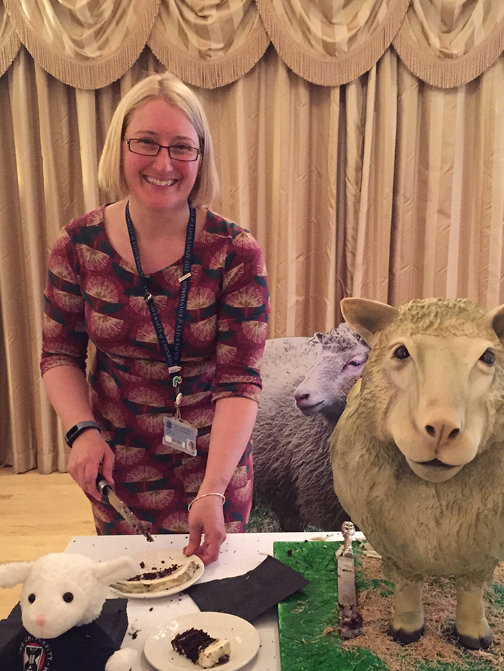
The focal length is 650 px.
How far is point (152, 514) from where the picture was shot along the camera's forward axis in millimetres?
1467

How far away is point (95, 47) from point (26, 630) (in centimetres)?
281

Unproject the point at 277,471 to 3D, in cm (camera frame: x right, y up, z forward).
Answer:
(8, -45, 213)

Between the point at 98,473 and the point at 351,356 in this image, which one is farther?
the point at 351,356

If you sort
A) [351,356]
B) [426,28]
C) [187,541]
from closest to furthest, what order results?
1. [187,541]
2. [351,356]
3. [426,28]

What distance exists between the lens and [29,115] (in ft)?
10.3

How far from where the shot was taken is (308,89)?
307 cm

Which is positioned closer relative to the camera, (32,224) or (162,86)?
(162,86)

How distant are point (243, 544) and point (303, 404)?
0.76 m

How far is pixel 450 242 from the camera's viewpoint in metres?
3.13

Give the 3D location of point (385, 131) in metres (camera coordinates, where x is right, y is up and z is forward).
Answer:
(0.60, 0.92, 3.03)

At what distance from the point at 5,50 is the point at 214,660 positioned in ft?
9.73

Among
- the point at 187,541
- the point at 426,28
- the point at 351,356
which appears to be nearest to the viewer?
the point at 187,541

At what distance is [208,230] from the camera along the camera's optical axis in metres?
1.37

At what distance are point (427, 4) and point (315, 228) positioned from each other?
3.46 feet

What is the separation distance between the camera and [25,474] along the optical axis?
132 inches

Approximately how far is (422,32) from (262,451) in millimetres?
2023

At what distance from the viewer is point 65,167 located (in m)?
3.20

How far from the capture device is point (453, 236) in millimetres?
3135

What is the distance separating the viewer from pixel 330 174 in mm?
3072

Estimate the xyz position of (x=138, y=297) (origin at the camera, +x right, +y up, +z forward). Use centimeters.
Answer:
(-23, 8, 135)

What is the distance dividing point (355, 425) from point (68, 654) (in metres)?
0.47

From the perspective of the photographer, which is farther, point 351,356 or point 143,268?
point 351,356
